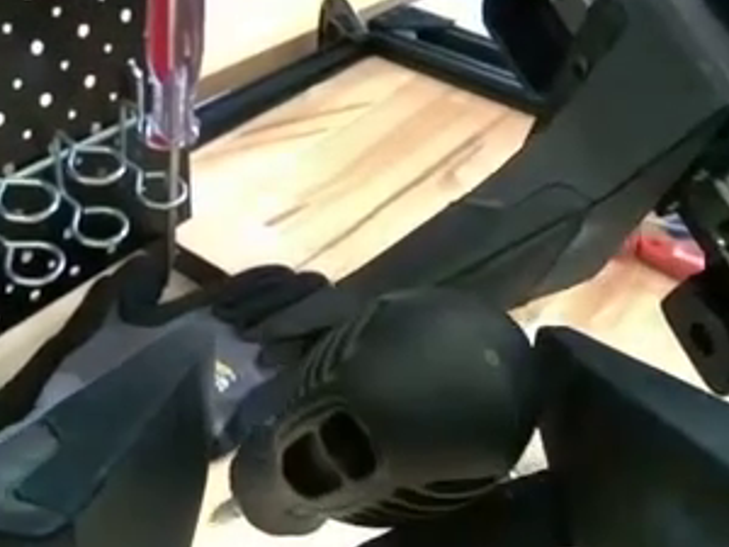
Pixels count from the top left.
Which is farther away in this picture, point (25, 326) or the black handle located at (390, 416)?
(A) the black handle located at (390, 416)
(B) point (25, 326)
(B) point (25, 326)

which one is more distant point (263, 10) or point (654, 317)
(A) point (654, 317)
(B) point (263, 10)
(B) point (263, 10)

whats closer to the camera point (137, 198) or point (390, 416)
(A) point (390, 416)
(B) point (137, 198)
(A) point (390, 416)

